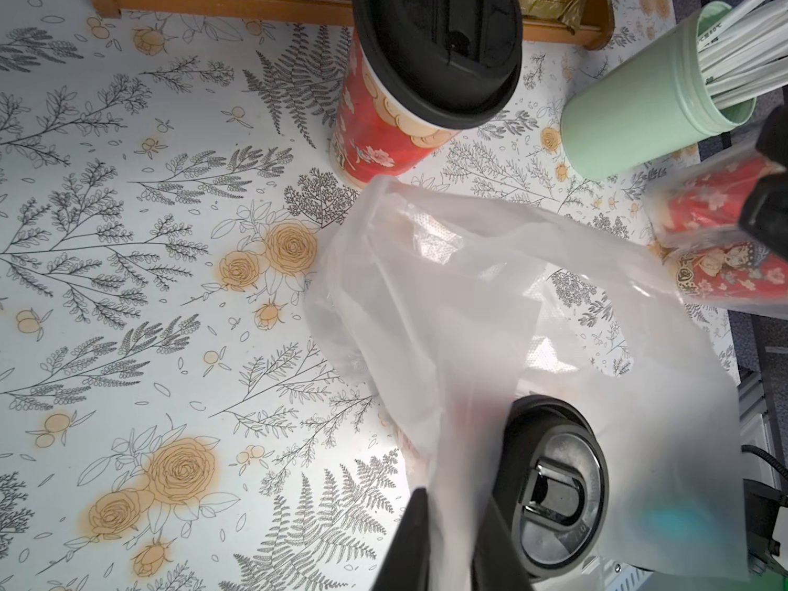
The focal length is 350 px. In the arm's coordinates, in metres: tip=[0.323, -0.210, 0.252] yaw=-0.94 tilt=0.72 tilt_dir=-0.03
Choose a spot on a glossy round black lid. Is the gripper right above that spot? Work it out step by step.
Glossy round black lid: at (438, 38)
Where the gripper would land: (445, 501)
Offset right in the image ≈ 0.019 m
Offset up in the image ≈ 0.160 m
Image right, in the arm's axes = (cos(yaw), sin(yaw)) = (cos(-0.94), sin(-0.94)) = (0.590, -0.808)
Image up, in the arm's axes = (-sin(yaw), cos(yaw)) = (0.808, 0.590)
Move = offset right × image right + offset up × image up = 0.019 × (0.590, -0.808) + 0.160 × (0.808, 0.590) = (0.140, 0.079) m
Goal = tip + move = (0.323, -0.210) + (0.140, 0.079) = (0.463, -0.131) m
Length of the move = √(0.140² + 0.079²) = 0.161 m
Lined up (within 0.02 m)? 0.161 ≥ 0.02, so no
